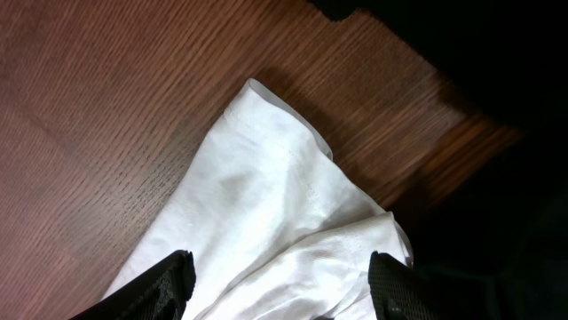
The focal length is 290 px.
The remaining forward travel before the fingers are even with the white cloth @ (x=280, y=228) is 7.5 centimeters.
